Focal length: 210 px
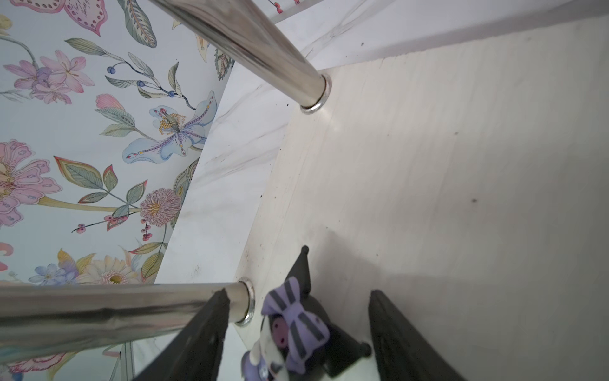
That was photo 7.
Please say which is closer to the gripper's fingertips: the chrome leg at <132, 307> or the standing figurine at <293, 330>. standing figurine
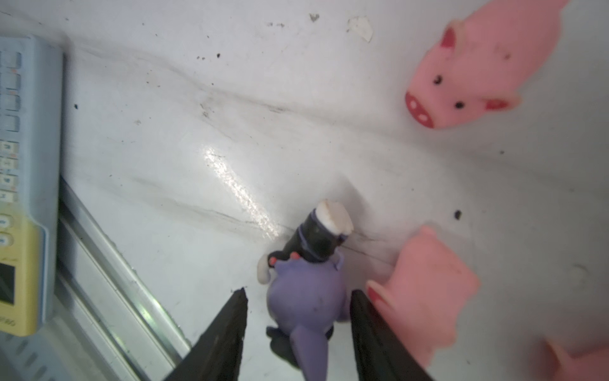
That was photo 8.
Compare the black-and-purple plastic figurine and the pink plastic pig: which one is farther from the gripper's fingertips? pink plastic pig
